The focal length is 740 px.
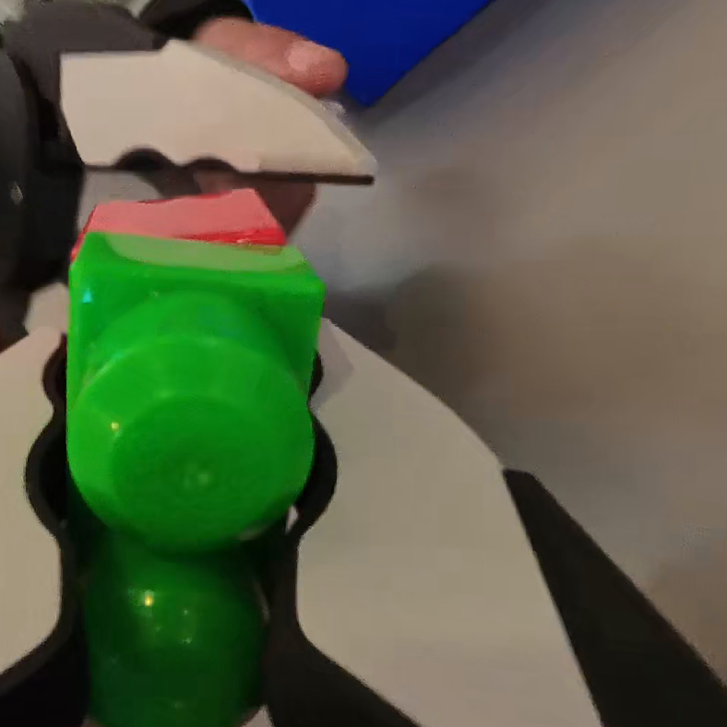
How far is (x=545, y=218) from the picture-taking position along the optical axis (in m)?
0.284

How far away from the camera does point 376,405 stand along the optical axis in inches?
4.25

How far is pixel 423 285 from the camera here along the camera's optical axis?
0.979 ft

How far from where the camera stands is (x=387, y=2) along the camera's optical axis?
34.3 centimetres

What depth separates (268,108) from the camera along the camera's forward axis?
0.508ft

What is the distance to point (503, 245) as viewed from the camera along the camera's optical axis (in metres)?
0.288

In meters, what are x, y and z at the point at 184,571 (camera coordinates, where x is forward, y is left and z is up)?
(0.086, 0.022, -0.025)

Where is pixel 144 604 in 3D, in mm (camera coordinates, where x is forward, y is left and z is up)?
(82, 26, -28)

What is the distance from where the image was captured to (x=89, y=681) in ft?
0.251

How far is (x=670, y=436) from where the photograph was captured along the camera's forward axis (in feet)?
0.733

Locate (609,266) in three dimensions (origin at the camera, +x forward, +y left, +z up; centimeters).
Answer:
(26.1, -7.1, 3.0)

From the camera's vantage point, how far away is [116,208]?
116 millimetres
